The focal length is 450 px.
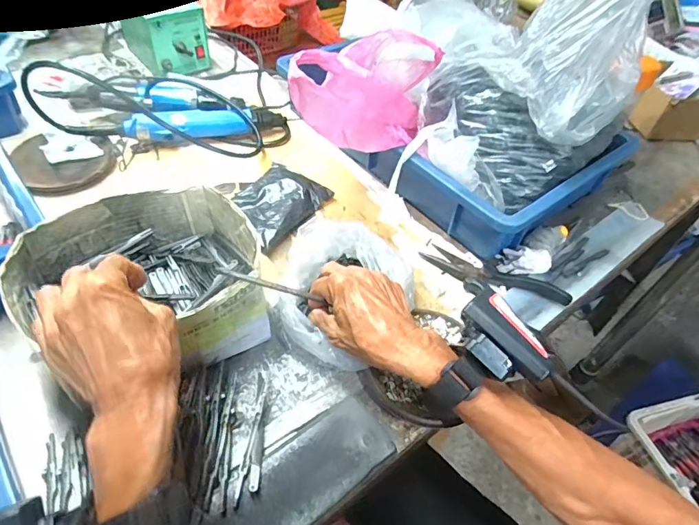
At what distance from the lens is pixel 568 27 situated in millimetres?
434

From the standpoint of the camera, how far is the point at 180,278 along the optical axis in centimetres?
39.6

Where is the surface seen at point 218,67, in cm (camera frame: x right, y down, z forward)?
(-22.5, -33.4, 77.2)

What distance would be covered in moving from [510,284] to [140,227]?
379 millimetres

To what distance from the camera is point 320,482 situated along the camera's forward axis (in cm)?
33.1

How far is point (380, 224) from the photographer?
53.4 cm

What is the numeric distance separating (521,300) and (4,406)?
47.8 centimetres

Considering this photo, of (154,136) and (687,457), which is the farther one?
(687,457)

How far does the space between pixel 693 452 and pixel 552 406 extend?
0.298 metres

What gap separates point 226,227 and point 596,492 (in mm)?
356

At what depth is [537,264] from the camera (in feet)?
1.615

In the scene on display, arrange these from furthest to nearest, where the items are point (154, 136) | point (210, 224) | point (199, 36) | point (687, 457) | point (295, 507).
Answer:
point (687, 457) → point (199, 36) → point (154, 136) → point (210, 224) → point (295, 507)

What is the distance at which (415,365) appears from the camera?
31.9 cm

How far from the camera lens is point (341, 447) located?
1.148 ft

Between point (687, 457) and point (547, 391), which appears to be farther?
point (547, 391)

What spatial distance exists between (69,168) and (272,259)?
0.283 m

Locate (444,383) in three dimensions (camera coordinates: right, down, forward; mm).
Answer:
(66, 84, 313)

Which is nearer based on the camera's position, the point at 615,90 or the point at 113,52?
the point at 615,90

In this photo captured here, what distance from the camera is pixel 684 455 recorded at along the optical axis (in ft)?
2.888

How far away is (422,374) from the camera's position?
0.316 metres

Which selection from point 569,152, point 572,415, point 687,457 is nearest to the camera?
point 569,152

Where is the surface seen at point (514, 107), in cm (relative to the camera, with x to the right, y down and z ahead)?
(18.2, -17.1, 49.6)

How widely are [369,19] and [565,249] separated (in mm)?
514
